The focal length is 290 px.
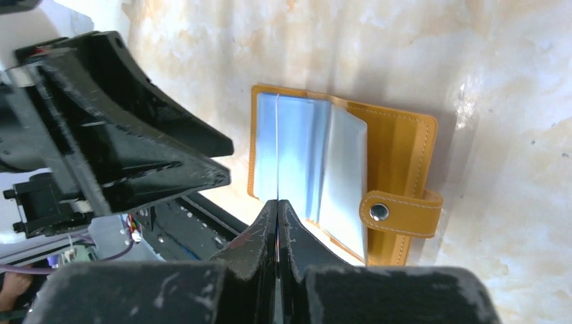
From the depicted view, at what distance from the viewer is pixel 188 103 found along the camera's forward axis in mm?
332

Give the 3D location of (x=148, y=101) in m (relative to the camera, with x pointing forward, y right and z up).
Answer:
(0.212, -0.101, 0.046)

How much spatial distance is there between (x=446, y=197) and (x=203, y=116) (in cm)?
24.7

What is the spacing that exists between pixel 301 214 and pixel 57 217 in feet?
1.211

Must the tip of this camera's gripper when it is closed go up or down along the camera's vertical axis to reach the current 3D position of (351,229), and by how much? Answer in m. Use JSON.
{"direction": "down", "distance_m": 0.021}

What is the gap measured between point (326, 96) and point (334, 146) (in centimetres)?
3.9

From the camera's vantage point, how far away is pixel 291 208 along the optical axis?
12.4cm

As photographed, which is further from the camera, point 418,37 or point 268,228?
point 418,37

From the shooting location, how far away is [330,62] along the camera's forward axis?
0.202 metres

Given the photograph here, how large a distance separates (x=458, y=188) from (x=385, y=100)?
0.219ft

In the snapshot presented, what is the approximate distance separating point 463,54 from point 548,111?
47 millimetres

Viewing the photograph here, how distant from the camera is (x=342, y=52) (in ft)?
0.637

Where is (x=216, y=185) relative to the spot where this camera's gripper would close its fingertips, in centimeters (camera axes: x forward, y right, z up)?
(5.6, -4.5, 0.6)

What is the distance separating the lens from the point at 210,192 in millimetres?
339

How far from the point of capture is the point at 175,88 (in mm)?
345

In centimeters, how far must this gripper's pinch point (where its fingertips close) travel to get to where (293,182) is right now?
8.6

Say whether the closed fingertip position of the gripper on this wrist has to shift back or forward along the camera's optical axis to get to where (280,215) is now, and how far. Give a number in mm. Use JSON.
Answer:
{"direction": "back", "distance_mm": 33}

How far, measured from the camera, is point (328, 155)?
0.206 m

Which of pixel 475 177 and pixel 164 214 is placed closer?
pixel 475 177

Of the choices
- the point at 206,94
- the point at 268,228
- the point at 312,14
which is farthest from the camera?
the point at 206,94

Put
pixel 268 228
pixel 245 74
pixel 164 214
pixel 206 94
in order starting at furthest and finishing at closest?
pixel 164 214, pixel 206 94, pixel 245 74, pixel 268 228

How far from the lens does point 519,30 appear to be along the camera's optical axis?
13.4 centimetres

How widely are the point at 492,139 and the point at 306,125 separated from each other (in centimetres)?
11.4

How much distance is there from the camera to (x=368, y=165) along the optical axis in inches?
6.99

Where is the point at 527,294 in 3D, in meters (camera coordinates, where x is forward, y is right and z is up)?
(0.151, 0.127, -0.069)

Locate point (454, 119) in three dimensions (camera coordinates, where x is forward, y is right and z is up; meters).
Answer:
(0.159, 0.092, 0.025)
